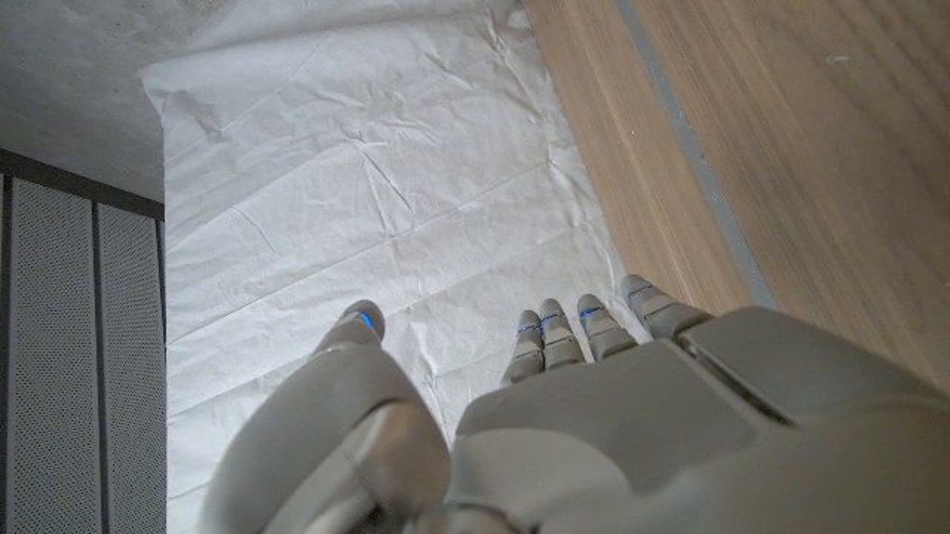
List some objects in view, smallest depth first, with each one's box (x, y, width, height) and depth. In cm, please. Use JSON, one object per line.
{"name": "white cloth sheet", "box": [141, 0, 482, 533], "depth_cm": 57.5}
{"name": "gray perforated metal panel", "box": [96, 206, 70, 327], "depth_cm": 119.4}

